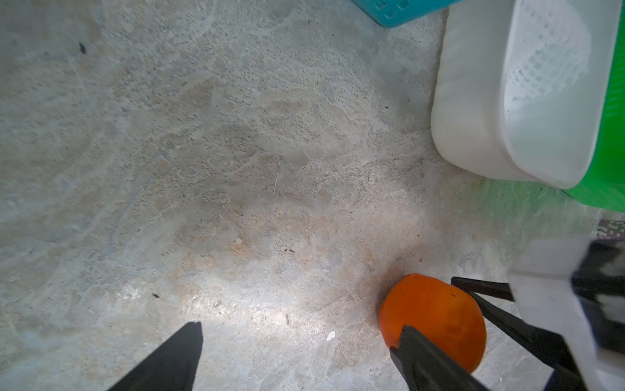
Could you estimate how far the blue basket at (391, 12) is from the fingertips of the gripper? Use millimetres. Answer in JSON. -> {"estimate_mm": 201}
